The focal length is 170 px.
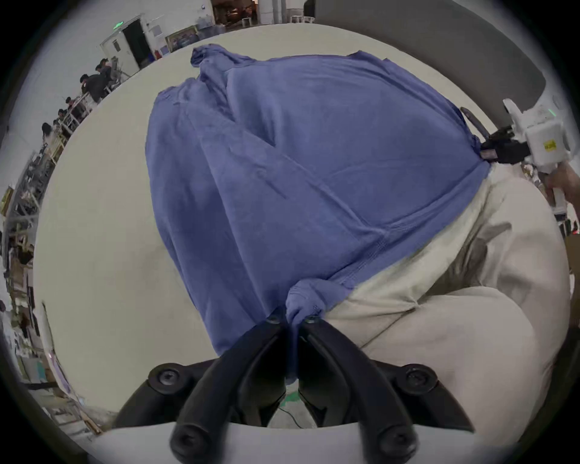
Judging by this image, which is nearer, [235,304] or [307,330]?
[307,330]

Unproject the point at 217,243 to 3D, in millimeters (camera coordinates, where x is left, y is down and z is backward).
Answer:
(54, 8, -119)

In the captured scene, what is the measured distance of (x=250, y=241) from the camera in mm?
114

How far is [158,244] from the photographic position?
0.399 ft

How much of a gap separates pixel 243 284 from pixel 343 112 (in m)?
0.16

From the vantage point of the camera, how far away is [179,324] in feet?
0.36

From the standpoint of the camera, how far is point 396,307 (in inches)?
4.16

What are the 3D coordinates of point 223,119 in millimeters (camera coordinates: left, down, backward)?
(60, -102, -126)

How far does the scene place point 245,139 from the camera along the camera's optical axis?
120 mm

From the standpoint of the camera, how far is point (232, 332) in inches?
4.15

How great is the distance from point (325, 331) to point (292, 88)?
18.5cm

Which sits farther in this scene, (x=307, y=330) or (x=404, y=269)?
(x=404, y=269)

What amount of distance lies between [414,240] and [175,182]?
20.0 centimetres

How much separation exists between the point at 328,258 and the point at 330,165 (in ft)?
0.22

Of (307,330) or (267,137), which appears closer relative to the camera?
(307,330)

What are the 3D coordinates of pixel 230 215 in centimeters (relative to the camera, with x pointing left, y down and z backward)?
(4.3, -1.2, -11.6)

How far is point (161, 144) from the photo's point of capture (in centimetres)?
12.9

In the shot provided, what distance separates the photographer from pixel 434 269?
0.341 ft

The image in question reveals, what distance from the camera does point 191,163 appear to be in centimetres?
12.7

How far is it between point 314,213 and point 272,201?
0.097ft

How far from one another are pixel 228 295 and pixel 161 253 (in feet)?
0.24
